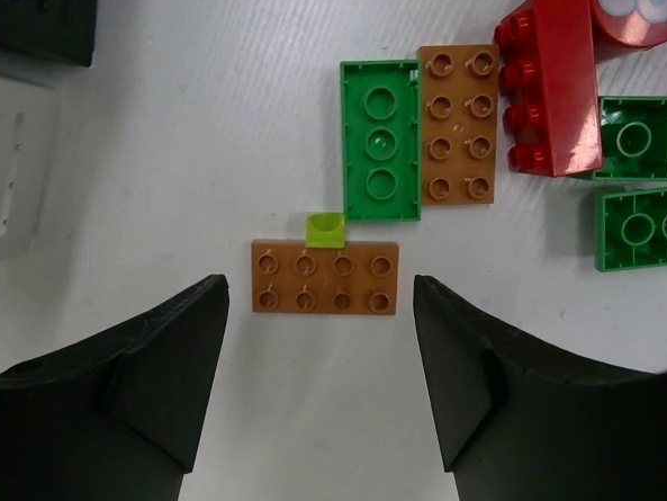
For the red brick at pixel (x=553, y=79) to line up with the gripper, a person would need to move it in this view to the left.
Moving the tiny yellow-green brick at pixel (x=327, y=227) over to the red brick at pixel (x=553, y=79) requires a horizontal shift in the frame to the right.
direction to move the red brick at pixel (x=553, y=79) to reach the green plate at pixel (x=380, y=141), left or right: left
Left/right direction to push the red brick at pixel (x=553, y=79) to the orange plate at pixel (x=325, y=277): left.
